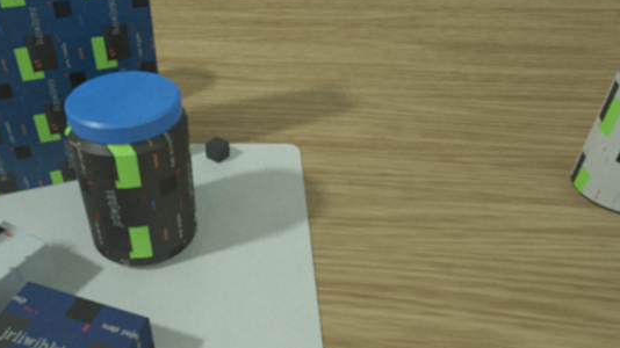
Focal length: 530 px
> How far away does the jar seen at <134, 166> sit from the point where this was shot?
0.321 metres
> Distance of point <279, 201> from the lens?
0.453 metres
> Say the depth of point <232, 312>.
0.354 metres
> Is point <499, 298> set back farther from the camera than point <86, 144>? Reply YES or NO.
YES
